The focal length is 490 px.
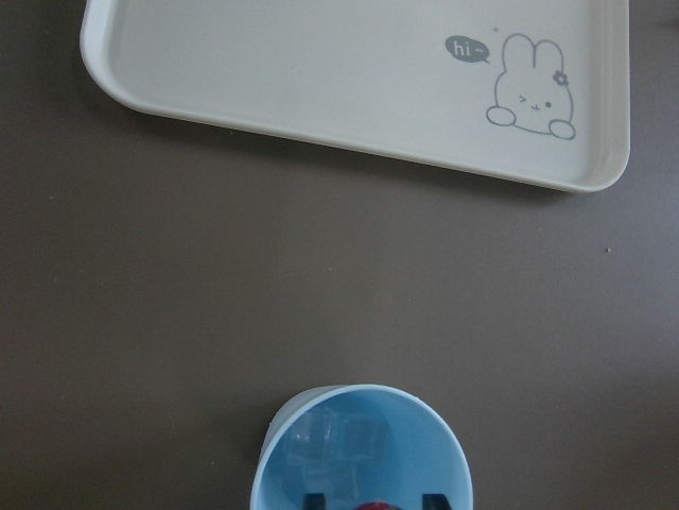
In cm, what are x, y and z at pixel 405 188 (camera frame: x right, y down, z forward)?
(3.6, -3.8, 27.4)

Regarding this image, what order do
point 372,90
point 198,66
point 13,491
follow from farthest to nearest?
point 372,90 → point 198,66 → point 13,491

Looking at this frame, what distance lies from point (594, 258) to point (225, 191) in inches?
8.57

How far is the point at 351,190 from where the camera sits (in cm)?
26.7

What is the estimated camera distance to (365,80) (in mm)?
276

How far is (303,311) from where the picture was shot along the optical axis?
9.91 inches

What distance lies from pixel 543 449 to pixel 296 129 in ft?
0.72

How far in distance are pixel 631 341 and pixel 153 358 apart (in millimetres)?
268

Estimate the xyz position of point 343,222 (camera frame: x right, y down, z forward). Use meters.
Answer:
(0.002, -0.019, 0.263)

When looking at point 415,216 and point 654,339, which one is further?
point 654,339

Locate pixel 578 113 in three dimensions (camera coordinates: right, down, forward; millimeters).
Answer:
(148, -90, 306)

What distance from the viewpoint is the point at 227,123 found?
0.25m

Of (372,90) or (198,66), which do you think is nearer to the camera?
(198,66)

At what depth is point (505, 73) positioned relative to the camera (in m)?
0.30

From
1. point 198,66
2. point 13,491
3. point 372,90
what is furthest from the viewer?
point 372,90

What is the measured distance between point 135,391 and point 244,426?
53mm

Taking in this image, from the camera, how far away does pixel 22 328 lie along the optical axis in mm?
222

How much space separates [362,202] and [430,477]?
0.457 feet

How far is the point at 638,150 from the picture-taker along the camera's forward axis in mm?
314

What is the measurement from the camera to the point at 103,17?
0.798 feet

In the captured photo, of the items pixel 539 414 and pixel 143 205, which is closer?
pixel 143 205

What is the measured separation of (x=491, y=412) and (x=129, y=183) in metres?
0.22

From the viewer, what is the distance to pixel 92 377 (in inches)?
8.89
